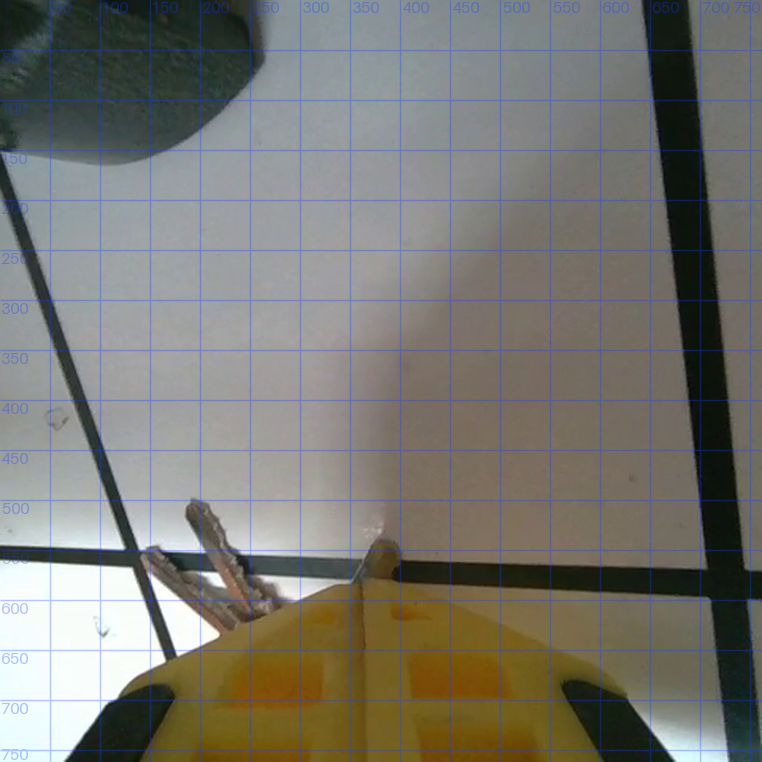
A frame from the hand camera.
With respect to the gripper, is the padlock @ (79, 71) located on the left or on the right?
Left.
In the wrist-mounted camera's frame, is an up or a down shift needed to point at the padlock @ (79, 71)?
Up.
